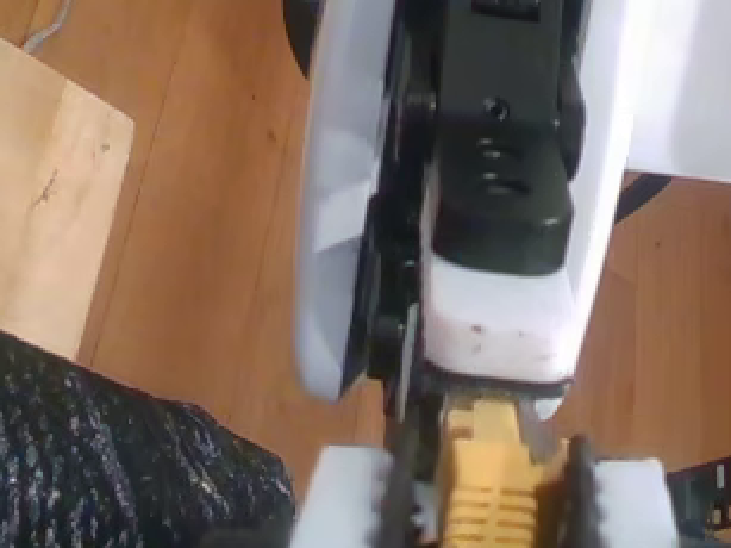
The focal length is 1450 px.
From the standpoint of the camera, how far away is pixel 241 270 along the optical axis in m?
1.902

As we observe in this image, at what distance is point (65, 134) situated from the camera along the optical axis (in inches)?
29.48

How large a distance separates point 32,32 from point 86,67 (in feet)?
0.267

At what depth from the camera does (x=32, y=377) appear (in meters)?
0.582

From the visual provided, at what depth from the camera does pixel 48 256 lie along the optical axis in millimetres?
717

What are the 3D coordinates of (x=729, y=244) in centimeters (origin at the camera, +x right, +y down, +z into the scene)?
(67.8, -5.3, 266.1)

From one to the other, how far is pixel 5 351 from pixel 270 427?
4.209ft

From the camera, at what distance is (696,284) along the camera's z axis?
8.299 feet

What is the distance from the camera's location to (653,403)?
2.326 meters

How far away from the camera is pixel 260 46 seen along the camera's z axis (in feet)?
6.733

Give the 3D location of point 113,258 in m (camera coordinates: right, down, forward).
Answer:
(-0.299, -0.020, 1.768)

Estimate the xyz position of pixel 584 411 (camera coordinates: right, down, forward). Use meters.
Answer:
(0.330, 0.207, 2.188)

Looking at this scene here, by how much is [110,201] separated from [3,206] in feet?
0.198

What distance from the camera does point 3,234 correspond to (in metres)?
0.704

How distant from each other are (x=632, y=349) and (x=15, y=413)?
6.066ft

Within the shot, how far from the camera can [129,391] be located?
627 millimetres
